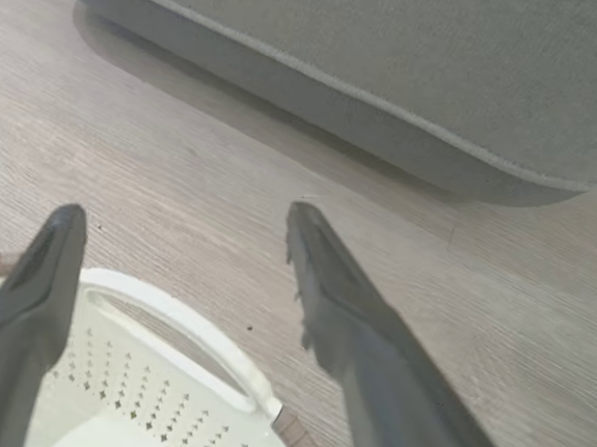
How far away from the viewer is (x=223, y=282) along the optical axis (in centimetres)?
43.7

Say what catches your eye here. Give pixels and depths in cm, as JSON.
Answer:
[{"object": "basket", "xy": [163, 422], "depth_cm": 33.0}]

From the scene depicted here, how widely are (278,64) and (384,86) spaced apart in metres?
0.09

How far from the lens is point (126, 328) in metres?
0.25

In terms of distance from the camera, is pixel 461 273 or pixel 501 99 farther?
pixel 461 273

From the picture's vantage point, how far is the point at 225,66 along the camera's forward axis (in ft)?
1.55

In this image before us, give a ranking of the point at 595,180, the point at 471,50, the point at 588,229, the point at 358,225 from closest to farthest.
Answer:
the point at 471,50 → the point at 595,180 → the point at 358,225 → the point at 588,229

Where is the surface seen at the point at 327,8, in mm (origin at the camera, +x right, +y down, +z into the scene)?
(22, -160, 373)

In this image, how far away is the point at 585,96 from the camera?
0.36 m

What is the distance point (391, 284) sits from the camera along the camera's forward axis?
0.49 meters

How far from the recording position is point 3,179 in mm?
418

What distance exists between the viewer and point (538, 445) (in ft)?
1.49

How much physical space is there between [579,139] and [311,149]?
0.775 feet

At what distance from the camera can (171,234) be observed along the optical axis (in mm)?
443

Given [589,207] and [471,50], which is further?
[589,207]

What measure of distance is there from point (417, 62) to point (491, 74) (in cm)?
4.9

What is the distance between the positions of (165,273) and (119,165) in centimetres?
11.9

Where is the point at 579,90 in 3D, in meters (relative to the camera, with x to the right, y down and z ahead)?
(0.183, -0.089, 0.361)
